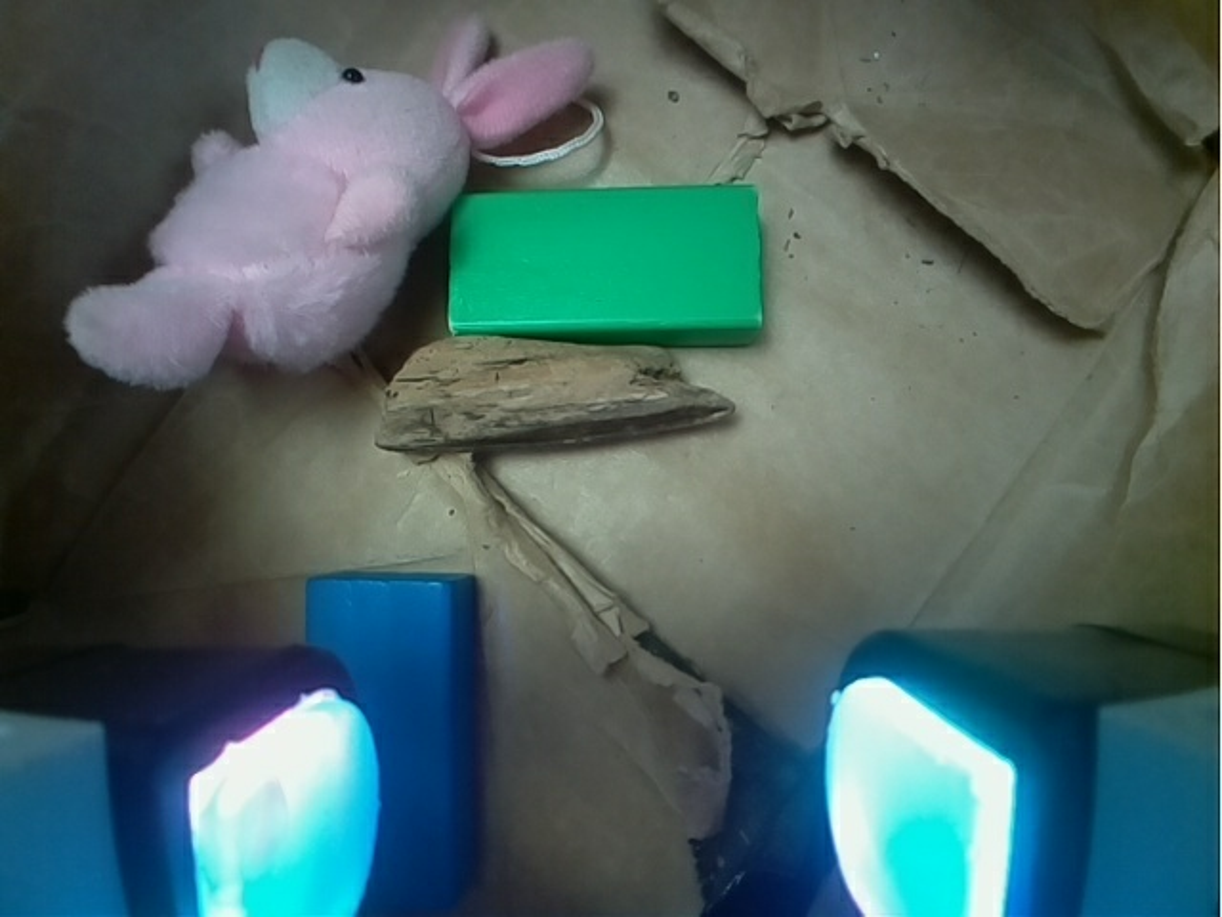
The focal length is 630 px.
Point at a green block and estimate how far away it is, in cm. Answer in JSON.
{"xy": [592, 266], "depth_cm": 12.8}
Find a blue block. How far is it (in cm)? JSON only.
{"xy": [401, 631], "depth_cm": 11.9}
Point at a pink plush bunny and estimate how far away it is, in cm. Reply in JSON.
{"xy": [281, 249], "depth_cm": 10.5}
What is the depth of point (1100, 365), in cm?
12.8
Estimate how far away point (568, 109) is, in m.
0.144
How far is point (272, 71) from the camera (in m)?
0.109
